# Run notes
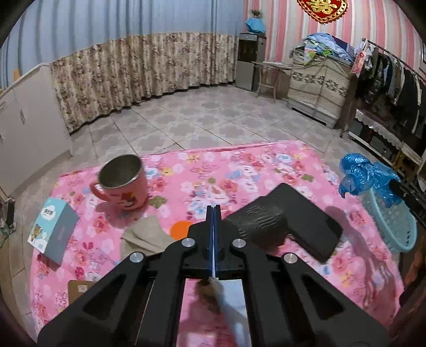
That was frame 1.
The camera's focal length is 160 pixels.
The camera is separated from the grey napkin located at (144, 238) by nineteen centimetres.
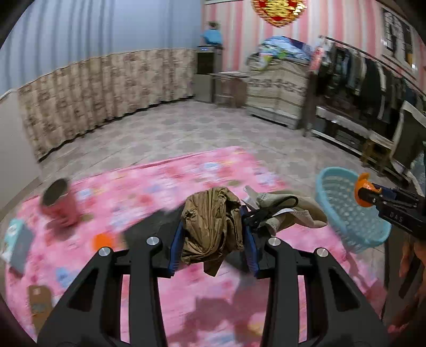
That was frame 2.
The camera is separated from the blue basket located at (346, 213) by thirty-eight centimetres.
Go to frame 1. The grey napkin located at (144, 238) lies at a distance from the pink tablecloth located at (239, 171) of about twenty-two centimetres.
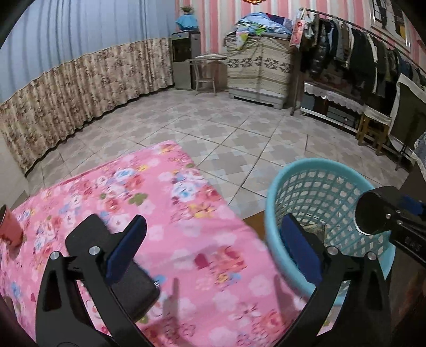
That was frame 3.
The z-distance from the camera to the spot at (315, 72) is one hundred twenty-one centimetres.
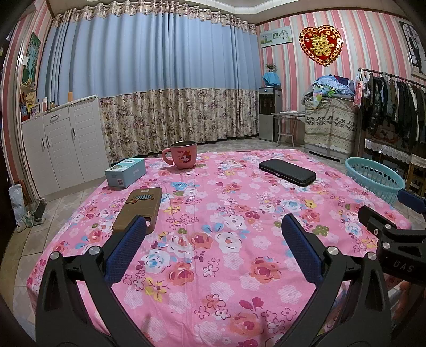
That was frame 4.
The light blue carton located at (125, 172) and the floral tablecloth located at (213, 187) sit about twenty-two centimetres from each other.
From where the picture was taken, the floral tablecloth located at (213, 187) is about thirty-six centimetres away.
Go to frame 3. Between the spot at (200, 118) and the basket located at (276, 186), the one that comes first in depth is the basket located at (276, 186).
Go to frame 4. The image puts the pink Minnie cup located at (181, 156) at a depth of forty-six centimetres.
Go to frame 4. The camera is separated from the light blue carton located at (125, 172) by thirty-seven centimetres.
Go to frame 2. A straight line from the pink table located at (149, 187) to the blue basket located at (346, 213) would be fifty-seven centimetres long.
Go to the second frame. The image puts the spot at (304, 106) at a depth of one hundred seventy-eight centimetres.
